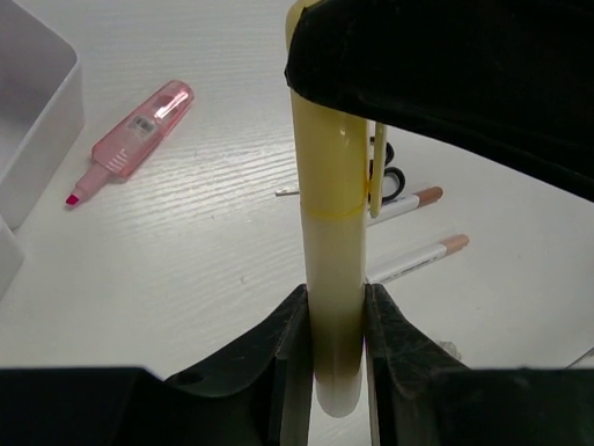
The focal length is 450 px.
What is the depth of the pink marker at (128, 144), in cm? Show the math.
Physical size ≈ 11.5 cm
Endpoints: (69, 204), (187, 86)
Apparent size = √((187 − 69)² + (204 − 86)²) = 167 px
Distance = focal length × physical size / apparent size = 450 × 11.5 / 167 = 31.0 cm
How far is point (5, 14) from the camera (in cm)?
22.4
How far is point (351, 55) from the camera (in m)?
0.070
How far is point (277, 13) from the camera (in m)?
0.388
